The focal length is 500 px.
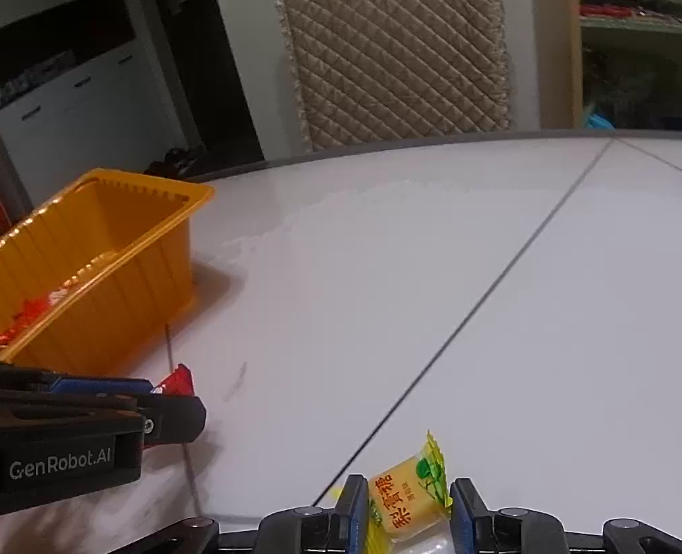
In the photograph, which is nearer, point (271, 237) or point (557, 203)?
point (557, 203)

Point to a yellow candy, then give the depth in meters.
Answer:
(406,498), 0.133 meters

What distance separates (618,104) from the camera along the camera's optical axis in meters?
1.013

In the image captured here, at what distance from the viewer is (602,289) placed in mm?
233

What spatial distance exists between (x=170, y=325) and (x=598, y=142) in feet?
1.177

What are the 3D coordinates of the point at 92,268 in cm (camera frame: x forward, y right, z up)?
(39.3, -21.1, 1.5)

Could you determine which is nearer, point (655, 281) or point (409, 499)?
point (409, 499)

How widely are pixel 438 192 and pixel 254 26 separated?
3.411ft

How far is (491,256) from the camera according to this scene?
27.6cm

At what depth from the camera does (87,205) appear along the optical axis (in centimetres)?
39.4

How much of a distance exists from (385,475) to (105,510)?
5.66 inches

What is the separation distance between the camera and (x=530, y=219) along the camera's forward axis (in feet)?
0.978

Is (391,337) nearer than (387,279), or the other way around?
(391,337)

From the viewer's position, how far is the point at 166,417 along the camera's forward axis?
160 mm

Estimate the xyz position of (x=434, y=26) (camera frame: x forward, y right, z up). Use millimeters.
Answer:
(881, 161, 490)

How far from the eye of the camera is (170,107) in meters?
2.877

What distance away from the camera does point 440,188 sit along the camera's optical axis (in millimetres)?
356

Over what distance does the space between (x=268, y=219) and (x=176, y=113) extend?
2900 mm
